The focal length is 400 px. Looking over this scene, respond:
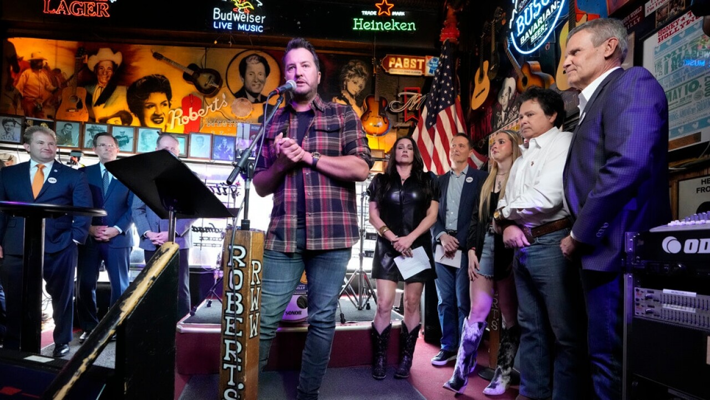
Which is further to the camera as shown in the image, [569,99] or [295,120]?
[569,99]

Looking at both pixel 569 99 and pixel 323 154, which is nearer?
pixel 323 154

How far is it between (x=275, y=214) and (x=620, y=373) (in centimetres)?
160

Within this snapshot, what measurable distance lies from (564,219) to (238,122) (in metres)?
6.26

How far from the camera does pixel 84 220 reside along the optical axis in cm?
348

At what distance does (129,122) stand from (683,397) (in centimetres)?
781

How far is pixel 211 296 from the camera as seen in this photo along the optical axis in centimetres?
479

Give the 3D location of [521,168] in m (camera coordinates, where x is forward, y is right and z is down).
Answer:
(2.25, 0.92, -0.17)

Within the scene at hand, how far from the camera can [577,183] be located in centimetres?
175

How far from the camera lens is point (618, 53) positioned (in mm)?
1755

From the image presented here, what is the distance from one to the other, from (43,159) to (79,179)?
12.6 inches

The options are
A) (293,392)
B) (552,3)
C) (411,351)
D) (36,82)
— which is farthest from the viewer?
(36,82)

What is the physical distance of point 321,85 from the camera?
24.2 feet

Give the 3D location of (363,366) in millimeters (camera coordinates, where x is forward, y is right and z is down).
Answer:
(3143, 62, 1291)

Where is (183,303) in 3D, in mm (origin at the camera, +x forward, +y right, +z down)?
(4020, -1706, 1022)

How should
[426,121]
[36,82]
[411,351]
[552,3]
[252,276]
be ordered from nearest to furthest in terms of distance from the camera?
[252,276] < [411,351] < [552,3] < [426,121] < [36,82]

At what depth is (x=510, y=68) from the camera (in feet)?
15.5

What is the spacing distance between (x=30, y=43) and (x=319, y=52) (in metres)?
4.97

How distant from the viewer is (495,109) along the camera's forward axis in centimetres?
501

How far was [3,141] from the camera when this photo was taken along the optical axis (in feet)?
21.0

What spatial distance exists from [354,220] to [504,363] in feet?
4.92

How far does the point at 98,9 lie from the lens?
6.42 meters

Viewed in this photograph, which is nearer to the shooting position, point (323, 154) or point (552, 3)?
point (323, 154)
